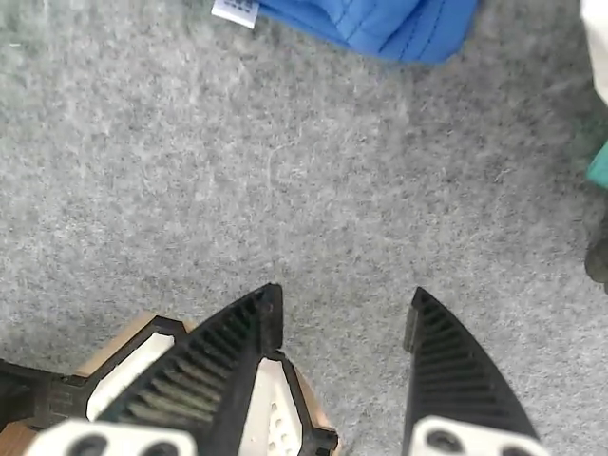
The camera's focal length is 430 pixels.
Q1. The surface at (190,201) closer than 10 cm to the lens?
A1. no

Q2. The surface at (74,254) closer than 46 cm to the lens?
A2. yes

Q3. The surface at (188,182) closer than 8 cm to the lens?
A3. no

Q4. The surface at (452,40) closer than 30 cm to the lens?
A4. yes

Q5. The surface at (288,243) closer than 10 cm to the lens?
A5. no

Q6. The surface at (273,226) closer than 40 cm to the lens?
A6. yes

